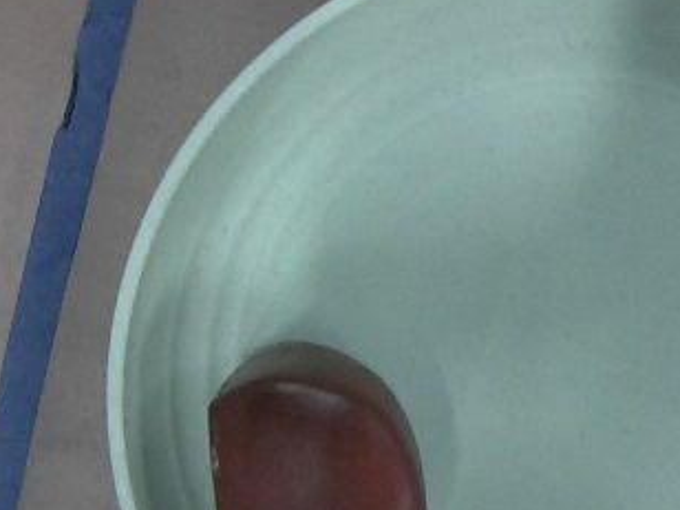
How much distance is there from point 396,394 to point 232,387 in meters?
0.04

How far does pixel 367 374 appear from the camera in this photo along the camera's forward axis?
226 mm

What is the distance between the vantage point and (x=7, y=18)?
233 millimetres

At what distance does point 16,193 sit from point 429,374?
0.335 ft

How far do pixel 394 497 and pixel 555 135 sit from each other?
0.09 metres

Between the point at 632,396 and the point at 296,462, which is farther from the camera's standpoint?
the point at 632,396

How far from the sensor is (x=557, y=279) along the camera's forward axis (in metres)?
0.23

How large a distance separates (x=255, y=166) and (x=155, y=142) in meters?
0.03

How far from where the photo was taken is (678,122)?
0.22 m

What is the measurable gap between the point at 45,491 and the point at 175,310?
61 millimetres

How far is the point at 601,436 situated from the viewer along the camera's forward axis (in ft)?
0.78

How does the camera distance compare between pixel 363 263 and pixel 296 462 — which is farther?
pixel 363 263

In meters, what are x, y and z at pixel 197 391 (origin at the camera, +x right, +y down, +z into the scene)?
(-0.031, 0.030, 0.236)

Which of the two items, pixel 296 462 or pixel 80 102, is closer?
pixel 296 462

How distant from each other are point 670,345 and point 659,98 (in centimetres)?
5.8

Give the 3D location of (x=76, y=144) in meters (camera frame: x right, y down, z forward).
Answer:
(-0.059, -0.025, 0.237)

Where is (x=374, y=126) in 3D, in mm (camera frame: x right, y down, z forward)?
(8, -28, 226)

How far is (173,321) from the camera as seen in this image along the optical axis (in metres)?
0.23

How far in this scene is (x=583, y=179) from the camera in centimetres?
22.6

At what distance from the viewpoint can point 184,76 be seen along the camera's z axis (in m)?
0.23

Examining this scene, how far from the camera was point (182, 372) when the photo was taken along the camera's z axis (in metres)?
0.23
